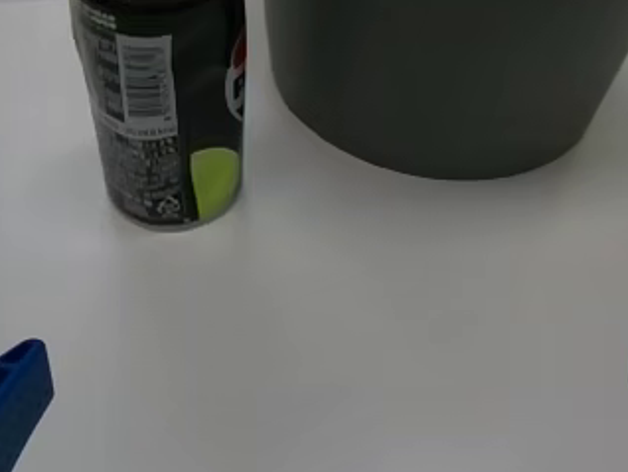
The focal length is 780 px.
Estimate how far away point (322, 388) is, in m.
0.248
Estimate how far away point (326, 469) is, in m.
0.230
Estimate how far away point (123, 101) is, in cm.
24.2
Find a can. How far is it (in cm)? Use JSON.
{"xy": [158, 22], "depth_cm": 22.4}
